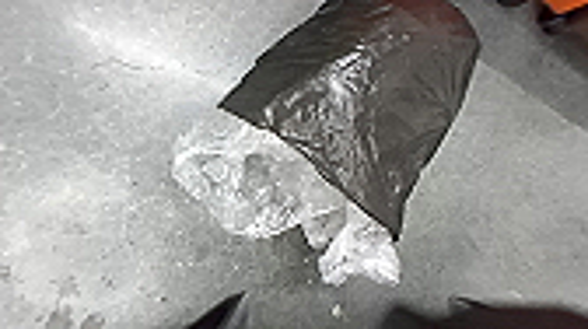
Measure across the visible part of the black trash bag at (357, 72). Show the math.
Actual span ~ 23.2 cm
Edge pixels: (300, 29), (442, 137)
Span in pixels = sqrt((442 - 300)**2 + (137 - 29)**2) = 178 px
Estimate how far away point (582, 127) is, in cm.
92.6
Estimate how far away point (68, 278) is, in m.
0.42
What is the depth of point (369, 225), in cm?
38.2
